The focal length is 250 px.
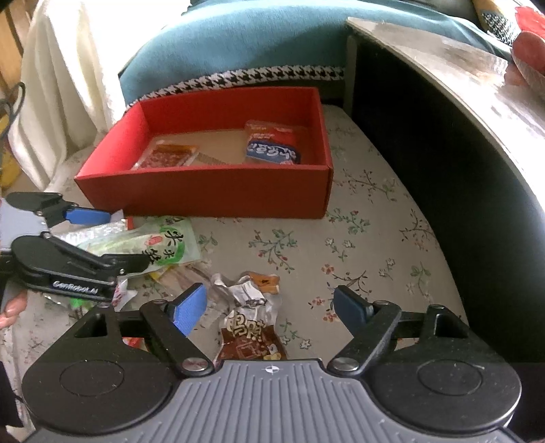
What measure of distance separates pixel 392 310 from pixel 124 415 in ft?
0.293

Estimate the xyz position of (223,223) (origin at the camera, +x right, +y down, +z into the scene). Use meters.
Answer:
(-0.051, -0.008, 0.264)

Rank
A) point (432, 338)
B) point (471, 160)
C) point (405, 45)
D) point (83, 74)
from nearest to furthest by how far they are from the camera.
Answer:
1. point (432, 338)
2. point (471, 160)
3. point (405, 45)
4. point (83, 74)

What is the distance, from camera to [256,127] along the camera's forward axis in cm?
34.1

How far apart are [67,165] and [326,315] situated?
20.19 inches

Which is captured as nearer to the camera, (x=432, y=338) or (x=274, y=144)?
(x=432, y=338)

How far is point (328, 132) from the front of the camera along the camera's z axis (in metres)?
0.355

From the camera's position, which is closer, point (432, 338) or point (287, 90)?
point (432, 338)

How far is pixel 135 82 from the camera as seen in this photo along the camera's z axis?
30.0 centimetres

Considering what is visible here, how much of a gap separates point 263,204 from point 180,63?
0.250 meters

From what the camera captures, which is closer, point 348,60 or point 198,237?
point 198,237

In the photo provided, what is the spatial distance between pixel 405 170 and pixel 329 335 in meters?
0.208

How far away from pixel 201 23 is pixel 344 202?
337 mm

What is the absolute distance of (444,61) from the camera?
17.9 cm

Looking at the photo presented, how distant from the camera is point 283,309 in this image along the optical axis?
0.211 m

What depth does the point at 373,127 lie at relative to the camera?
32.8cm

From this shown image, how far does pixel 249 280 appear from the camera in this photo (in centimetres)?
22.0

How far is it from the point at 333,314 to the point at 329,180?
4.55 inches

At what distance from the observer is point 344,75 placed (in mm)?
346

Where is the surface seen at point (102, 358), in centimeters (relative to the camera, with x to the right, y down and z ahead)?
(-4.5, 3.4, 5.0)

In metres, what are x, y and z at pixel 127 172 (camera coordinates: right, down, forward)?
(-0.143, -0.059, 0.219)

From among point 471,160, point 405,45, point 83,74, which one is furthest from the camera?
point 83,74

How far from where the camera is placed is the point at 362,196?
0.273m
